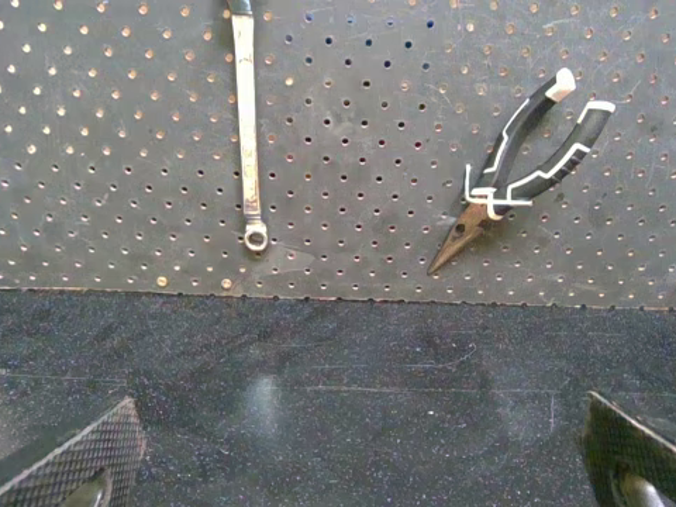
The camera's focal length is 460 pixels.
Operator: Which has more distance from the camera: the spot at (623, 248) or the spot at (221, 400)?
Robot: spot at (623, 248)
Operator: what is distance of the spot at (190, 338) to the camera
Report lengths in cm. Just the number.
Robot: 33.4
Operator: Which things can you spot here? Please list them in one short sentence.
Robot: I can see a wrench, a pair of pliers, a perforated board, a dark speckled surface and two gripper fingers.
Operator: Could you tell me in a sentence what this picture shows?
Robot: A gripper's view of a dark speckled surface next to a grey perforated board, with a metal wrench and a pair of black-and-white-handled pliers on the board.
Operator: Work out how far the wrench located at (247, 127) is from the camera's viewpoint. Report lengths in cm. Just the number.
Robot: 31.4
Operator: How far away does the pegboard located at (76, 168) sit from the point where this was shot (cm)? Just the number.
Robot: 33.4
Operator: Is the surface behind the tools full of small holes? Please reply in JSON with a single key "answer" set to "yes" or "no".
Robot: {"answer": "yes"}
